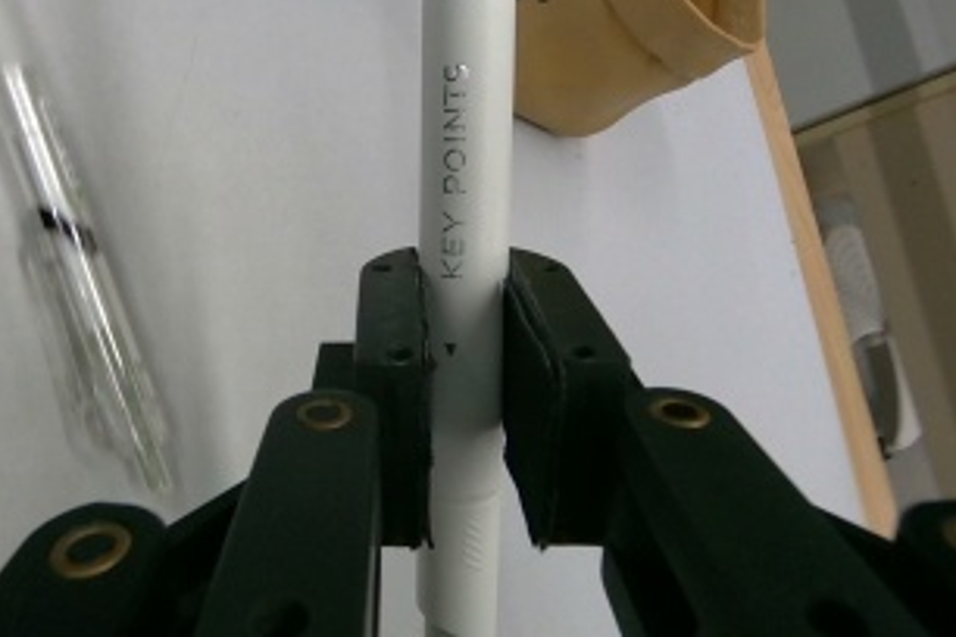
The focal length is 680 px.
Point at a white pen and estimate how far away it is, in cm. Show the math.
Position in the image: (463, 123)
Edge pixels: (419, 261), (507, 263)
Size in the image = sqrt((507 - 419)^2 + (263 - 261)^2) = 88 px
True size ≈ 1.2 cm
Distance from the camera = focal length * true size / size in the image = 680 * 1.2 / 88 = 9.3 cm
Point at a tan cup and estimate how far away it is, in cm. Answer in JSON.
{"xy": [635, 17], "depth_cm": 19.7}
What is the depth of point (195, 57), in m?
0.181
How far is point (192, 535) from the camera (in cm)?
6.3
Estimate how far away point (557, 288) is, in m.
0.090
